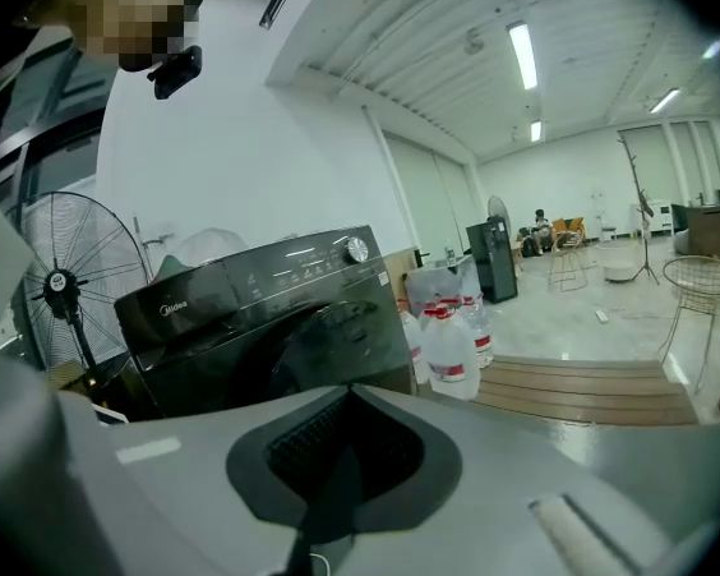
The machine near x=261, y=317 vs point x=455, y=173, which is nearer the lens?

machine near x=261, y=317

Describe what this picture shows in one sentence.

A wide-angle view of a bright white room shows a black Midea appliance beside a large fan and some clear plastic jugs with red caps, with wire-frame furniture and a seated person in the background and a gripper in the foreground.

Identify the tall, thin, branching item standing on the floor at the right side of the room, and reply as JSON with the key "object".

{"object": "coat rack"}

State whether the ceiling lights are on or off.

The ceiling lights are on.

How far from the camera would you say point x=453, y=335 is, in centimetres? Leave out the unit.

84.3

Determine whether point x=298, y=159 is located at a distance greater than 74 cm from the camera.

Yes

